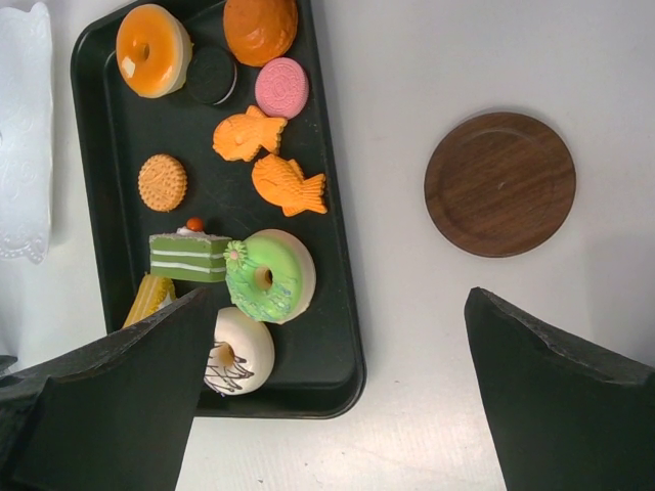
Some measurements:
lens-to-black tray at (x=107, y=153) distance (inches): 16.2
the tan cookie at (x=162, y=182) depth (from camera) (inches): 14.9
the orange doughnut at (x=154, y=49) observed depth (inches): 13.8
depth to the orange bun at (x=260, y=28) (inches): 12.5
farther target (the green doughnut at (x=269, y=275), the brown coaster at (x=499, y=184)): green doughnut
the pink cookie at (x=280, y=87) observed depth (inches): 13.0
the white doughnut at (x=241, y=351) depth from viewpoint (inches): 12.9
